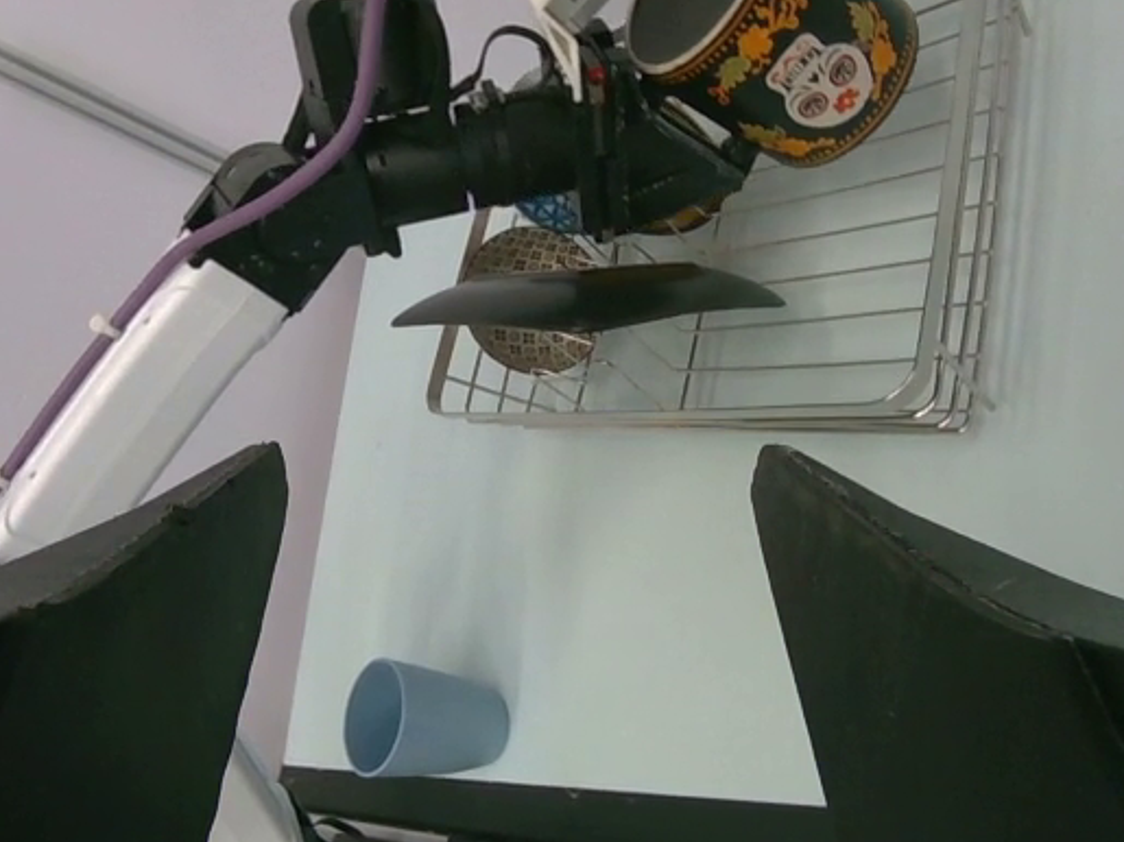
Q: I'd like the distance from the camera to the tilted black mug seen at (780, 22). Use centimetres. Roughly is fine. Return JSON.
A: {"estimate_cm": 39}
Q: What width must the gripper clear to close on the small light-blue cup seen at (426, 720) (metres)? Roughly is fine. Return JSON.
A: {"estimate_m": 0.07}
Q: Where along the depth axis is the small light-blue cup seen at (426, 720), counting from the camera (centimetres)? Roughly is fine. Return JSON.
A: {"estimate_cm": 58}
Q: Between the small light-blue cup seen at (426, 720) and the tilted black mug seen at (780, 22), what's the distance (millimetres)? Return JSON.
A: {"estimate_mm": 479}
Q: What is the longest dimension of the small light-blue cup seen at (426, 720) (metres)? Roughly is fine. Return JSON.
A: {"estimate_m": 0.12}
